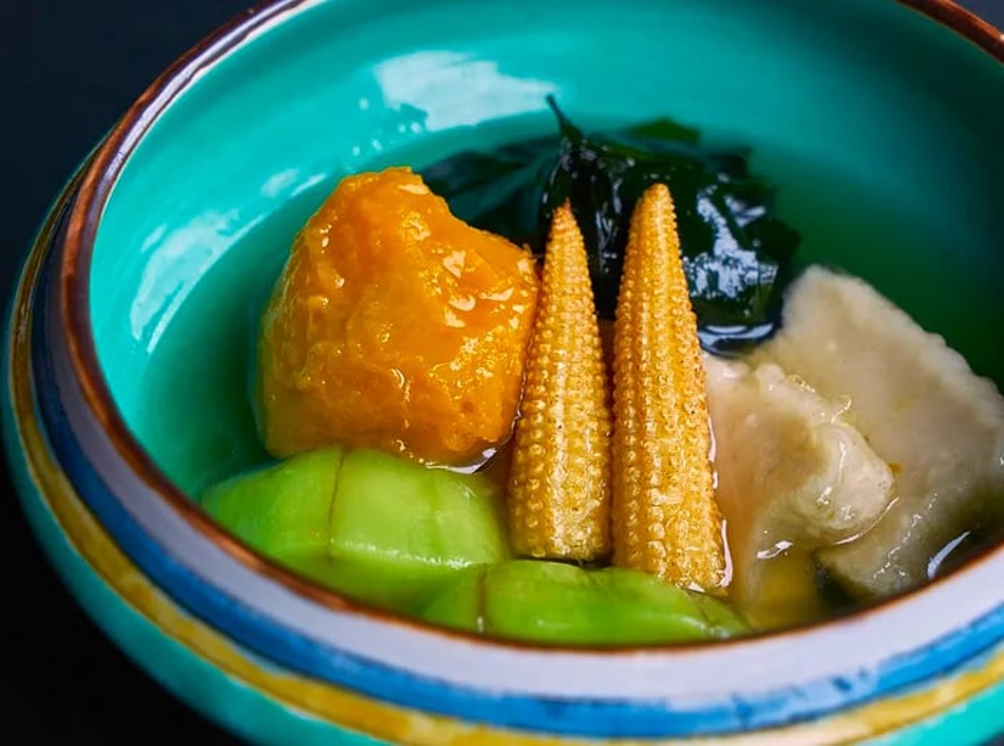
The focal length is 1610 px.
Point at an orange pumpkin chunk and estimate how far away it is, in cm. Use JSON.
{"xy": [393, 329], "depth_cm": 23.0}
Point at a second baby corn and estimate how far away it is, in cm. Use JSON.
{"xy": [661, 413], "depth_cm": 22.8}
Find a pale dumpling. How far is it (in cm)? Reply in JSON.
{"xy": [785, 485], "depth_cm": 22.7}
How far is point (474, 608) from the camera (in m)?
0.201
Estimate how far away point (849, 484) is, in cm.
22.5
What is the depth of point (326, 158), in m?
0.287
